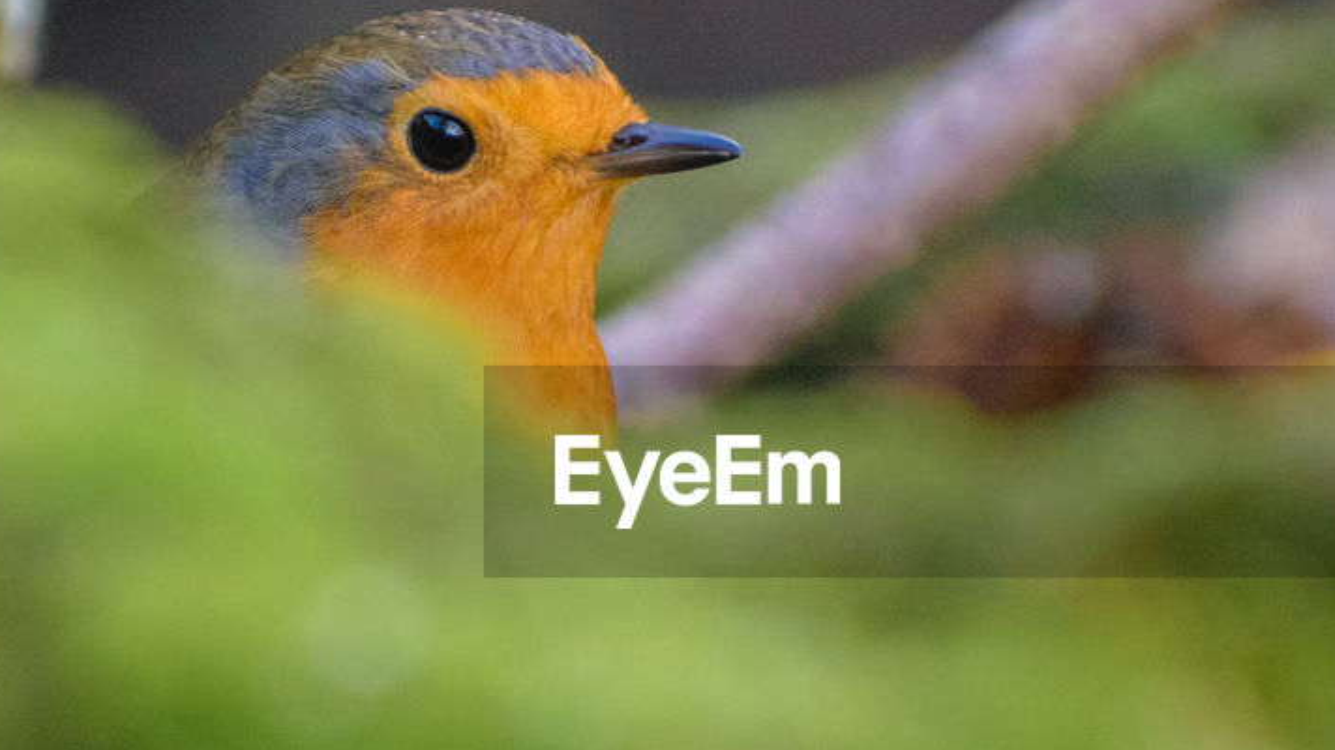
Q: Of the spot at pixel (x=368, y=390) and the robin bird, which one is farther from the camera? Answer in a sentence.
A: Looking at the robin bird and the spot at pixel (x=368, y=390), the one further back is the robin bird.
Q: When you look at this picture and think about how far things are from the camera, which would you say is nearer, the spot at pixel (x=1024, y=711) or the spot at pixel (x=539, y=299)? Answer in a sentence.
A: Of the spot at pixel (x=1024, y=711) and the spot at pixel (x=539, y=299), the one in front from the camera's view is the spot at pixel (x=1024, y=711).
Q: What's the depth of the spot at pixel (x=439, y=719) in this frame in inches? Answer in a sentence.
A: The camera is separated from the spot at pixel (x=439, y=719) by 7.6 in.
